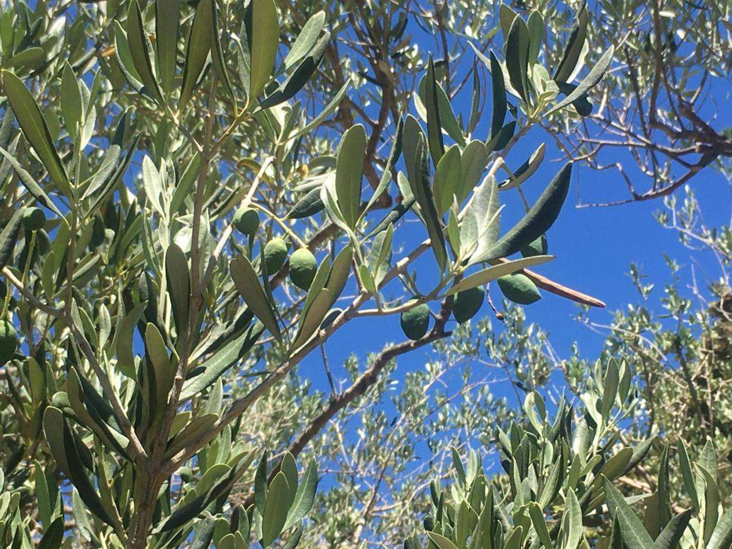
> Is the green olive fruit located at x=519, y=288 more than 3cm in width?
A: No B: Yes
A
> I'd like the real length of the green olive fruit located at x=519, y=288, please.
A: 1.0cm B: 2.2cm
B
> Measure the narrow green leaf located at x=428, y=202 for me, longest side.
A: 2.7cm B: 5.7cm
B
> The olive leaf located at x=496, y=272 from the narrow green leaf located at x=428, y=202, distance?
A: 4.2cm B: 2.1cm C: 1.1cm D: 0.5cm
A
